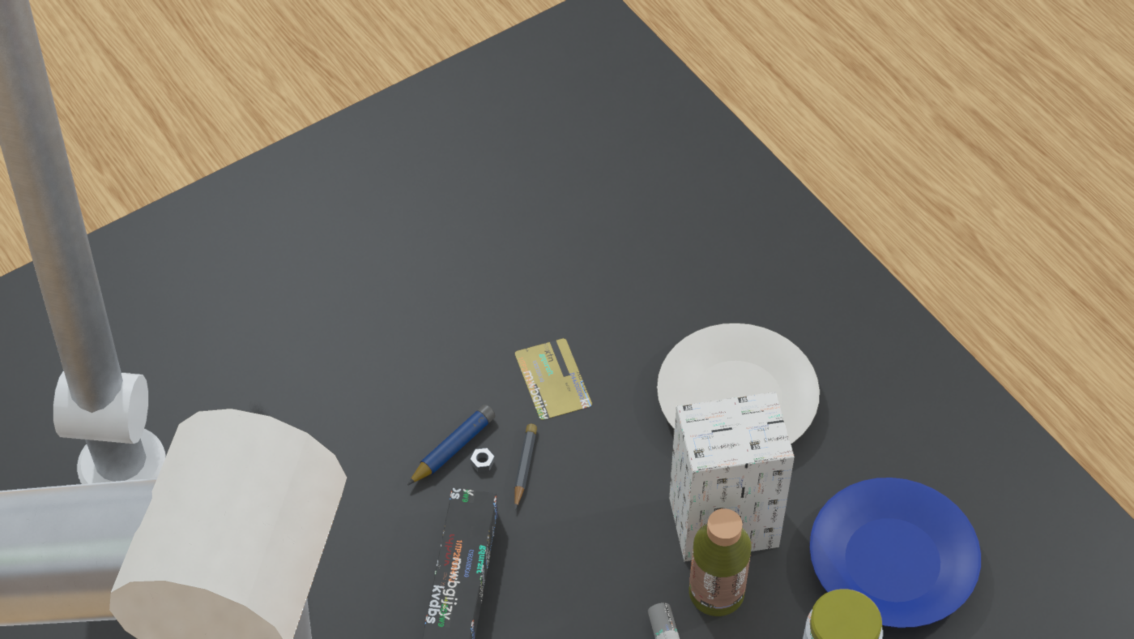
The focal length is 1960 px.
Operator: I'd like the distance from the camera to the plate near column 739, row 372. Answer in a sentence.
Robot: The depth is 1.95 m.
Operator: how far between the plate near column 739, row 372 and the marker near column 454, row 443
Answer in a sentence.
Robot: The distance is about 0.29 m.
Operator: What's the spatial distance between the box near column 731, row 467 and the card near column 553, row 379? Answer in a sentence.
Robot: They're about 0.30 m apart.
